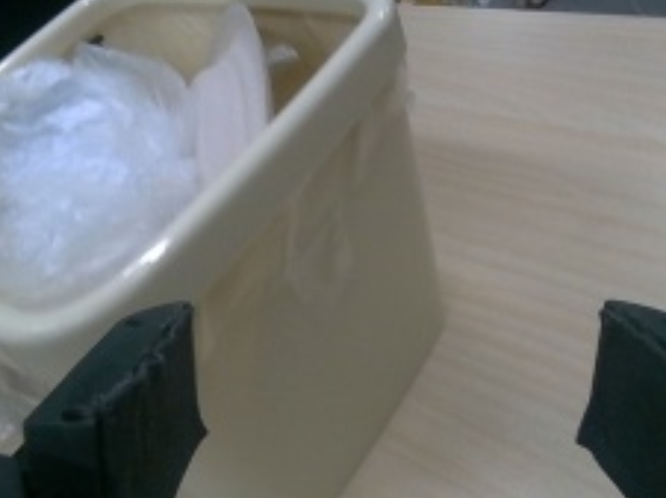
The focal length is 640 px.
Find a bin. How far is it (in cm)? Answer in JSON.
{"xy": [296, 251], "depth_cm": 18.3}
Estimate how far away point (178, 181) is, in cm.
19.8
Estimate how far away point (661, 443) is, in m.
0.082
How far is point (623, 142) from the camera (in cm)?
34.0
